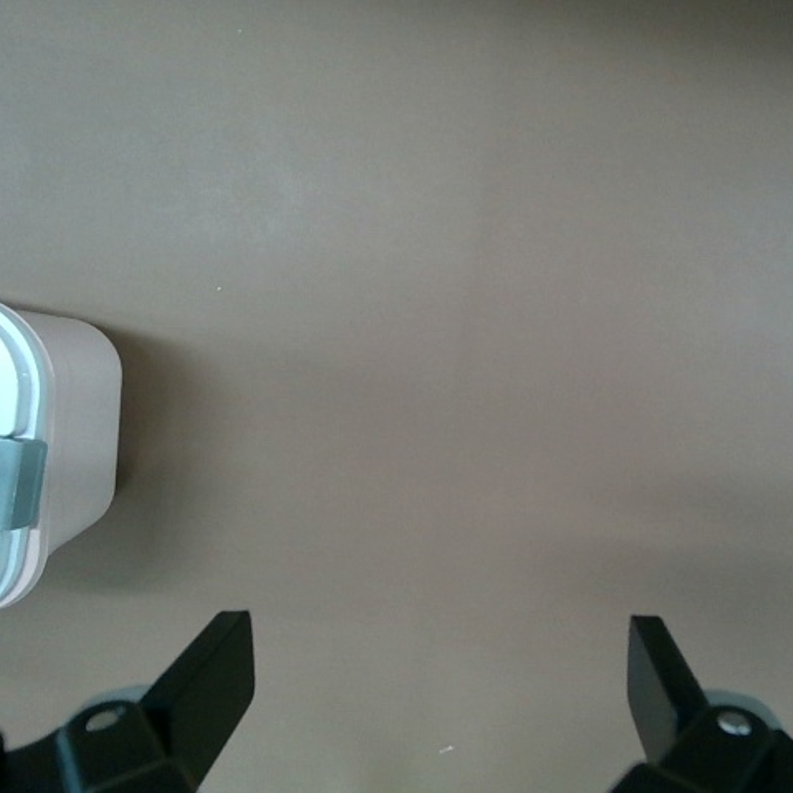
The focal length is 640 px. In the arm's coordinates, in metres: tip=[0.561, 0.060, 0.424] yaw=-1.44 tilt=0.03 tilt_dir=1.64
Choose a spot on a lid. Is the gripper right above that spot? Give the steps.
Lid: at (2, 441)
Spot straight below the gripper: (487, 411)
Error right in the image ~ -0.331 m
Error up in the image ~ 0.002 m
Image right, in the arm's axes = (cos(yaw), sin(yaw)) = (cos(-1.44), sin(-1.44)) = (0.130, -0.991)
Image up, in the arm's axes = (-sin(yaw), cos(yaw)) = (0.991, 0.130)
Move = error right * image right + error up * image up = -0.331 * (0.130, -0.991) + 0.002 * (0.991, 0.130) = (-0.041, 0.328) m
Target = tip + move = (0.561, 0.060) + (-0.041, 0.328) = (0.520, 0.388) m
Distance to move = sqrt((-0.041)**2 + 0.328**2) = 0.331 m
Lined up (within 0.02 m)? 0.331 >= 0.02, so no
